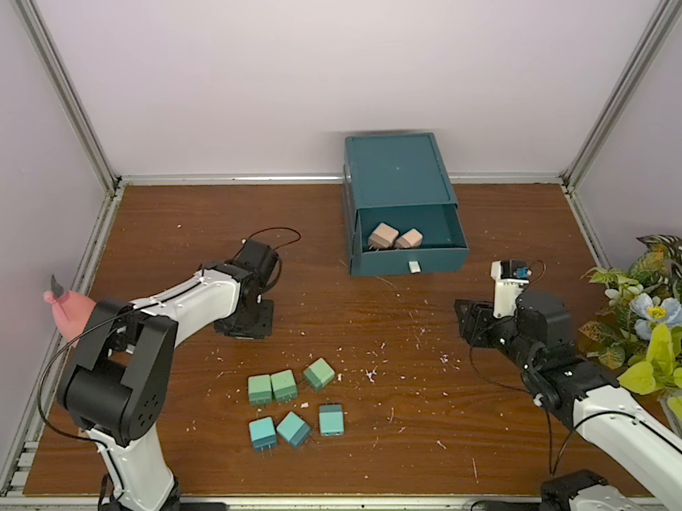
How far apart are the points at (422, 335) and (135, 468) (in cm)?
58.2
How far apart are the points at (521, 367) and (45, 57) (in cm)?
102.8
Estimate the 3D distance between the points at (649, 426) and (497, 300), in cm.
26.8
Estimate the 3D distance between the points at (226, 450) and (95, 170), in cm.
75.3
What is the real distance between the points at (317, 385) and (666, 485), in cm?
52.7
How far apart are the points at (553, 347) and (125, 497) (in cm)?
58.7
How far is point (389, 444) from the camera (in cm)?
83.3
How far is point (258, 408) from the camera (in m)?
0.866
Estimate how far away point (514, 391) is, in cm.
65.0
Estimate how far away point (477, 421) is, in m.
0.862
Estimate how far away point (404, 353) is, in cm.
93.9
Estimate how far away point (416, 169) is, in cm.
94.6
